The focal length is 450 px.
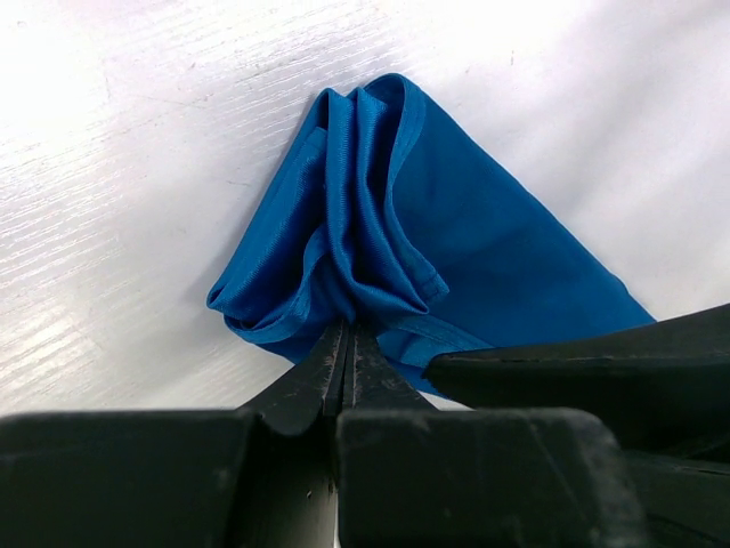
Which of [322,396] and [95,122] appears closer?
[322,396]

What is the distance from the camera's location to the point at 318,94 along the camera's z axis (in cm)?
14.2

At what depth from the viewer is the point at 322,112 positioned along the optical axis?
142mm

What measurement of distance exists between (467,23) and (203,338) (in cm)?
14.4

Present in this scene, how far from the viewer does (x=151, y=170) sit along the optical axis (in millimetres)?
130

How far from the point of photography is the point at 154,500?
0.099 feet

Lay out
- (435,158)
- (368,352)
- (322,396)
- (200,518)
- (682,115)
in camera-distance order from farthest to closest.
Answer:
(682,115), (435,158), (368,352), (322,396), (200,518)

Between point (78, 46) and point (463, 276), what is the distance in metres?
0.144

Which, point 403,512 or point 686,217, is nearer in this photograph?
point 403,512

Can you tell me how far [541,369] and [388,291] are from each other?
0.050 metres

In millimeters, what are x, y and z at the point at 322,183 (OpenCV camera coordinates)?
(-14, -30, 139)

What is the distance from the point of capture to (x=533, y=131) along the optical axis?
18.7 cm

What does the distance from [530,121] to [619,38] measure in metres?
0.055

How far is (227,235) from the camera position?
0.481 ft

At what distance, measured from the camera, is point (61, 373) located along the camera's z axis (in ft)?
0.459

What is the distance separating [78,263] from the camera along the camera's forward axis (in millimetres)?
130

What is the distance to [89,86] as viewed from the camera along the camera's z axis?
0.116 meters

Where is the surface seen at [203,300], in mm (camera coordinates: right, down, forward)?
(-56, 7, 152)

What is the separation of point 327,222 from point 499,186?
2.97 inches

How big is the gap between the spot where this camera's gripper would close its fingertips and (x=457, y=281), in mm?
55

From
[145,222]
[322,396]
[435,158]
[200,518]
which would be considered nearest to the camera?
[200,518]

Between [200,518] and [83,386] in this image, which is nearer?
[200,518]

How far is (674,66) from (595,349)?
0.616 ft

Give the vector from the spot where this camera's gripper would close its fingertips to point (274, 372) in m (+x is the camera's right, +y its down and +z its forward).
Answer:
(-0.031, 0.020, 0.026)

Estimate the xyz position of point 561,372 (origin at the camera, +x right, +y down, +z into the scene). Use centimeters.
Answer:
(4.4, 2.1, 10.1)

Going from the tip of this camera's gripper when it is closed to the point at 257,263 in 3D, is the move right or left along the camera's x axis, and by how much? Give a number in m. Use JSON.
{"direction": "left", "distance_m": 0.028}

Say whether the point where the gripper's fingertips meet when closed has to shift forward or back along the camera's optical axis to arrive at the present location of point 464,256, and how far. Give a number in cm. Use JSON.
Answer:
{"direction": "forward", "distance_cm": 2.8}
